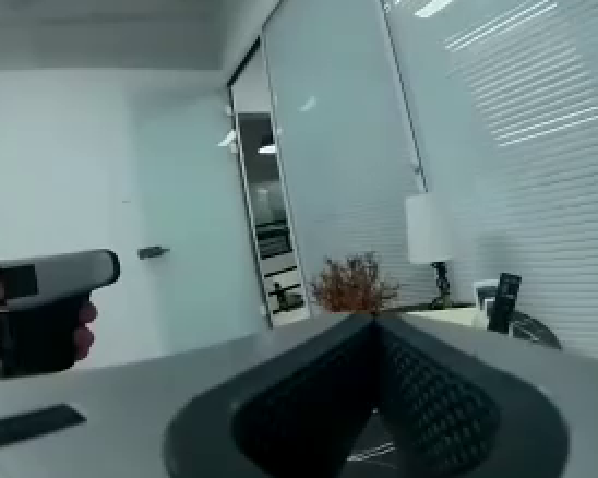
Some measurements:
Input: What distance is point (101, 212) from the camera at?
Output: 2.43 metres
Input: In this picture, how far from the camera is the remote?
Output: 0.60 metres
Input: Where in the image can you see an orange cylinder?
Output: No orange cylinder in this image
